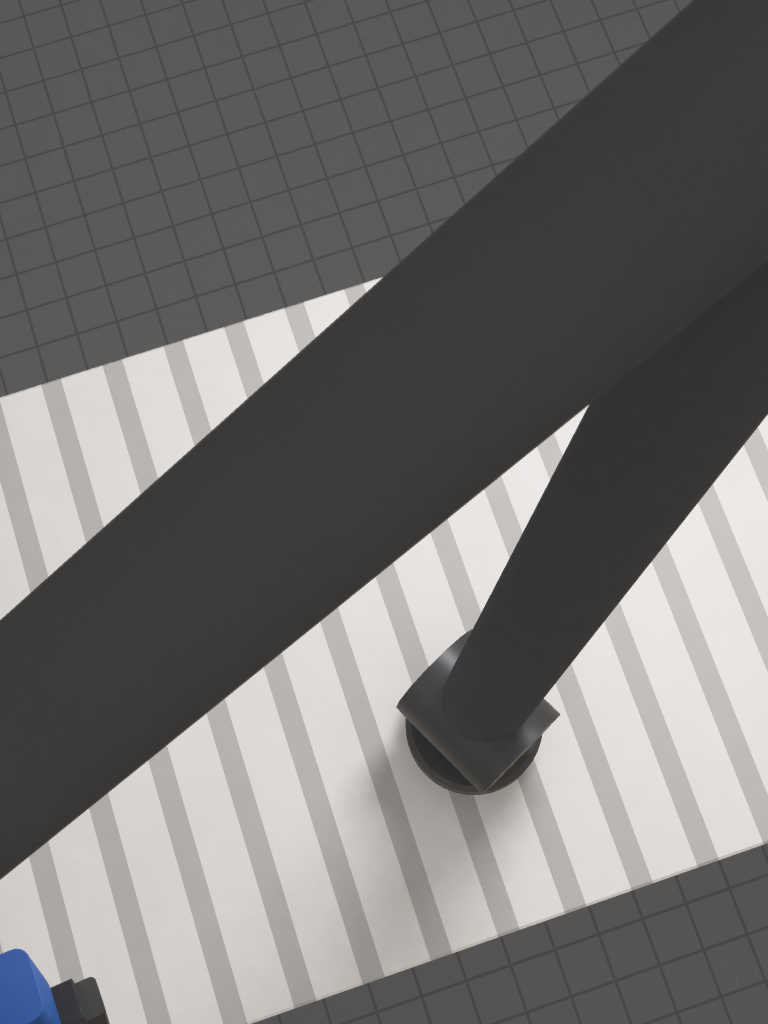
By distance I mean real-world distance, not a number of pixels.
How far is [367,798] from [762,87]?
2.632 ft

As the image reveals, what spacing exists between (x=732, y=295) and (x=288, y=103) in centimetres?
178.5

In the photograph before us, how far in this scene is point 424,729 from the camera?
3.116 feet

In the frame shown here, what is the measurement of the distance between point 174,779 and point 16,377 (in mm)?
1085

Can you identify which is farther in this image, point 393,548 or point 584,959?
point 584,959

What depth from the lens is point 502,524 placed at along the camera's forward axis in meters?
1.094

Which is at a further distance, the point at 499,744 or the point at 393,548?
the point at 499,744

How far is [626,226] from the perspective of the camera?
315 mm

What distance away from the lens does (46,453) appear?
1.117m

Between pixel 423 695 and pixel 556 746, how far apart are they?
0.160 metres

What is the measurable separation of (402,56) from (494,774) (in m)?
1.468

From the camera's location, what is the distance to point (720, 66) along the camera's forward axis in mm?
306

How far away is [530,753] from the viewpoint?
101.3cm

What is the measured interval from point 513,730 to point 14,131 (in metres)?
1.520

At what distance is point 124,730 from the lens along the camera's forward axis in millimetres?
379

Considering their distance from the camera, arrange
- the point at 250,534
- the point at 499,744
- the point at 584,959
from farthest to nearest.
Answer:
the point at 584,959 > the point at 499,744 > the point at 250,534

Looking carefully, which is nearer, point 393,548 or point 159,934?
point 393,548

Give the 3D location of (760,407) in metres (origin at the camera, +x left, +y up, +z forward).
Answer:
(-0.127, 0.035, 0.477)

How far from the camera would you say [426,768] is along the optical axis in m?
1.013

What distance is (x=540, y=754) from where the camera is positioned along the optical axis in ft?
3.435

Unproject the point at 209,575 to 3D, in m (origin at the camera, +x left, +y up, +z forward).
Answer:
(0.044, -0.016, 0.356)

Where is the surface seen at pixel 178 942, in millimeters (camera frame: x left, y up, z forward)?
(147, -308, 1016)

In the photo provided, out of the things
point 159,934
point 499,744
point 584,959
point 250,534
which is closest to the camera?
point 250,534
